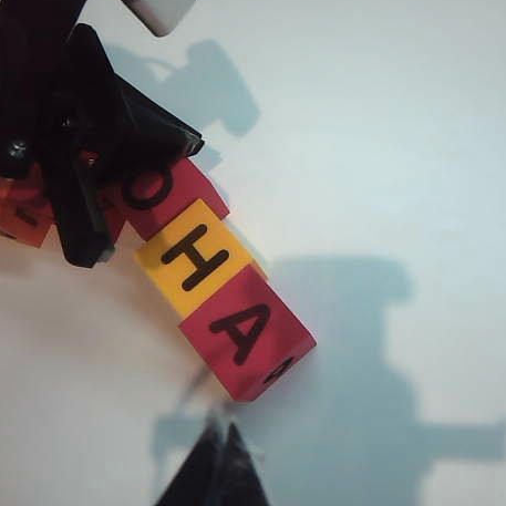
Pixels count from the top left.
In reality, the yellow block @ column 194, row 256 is 4.9 cm wide.
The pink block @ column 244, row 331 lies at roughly 26.0 cm from the camera.
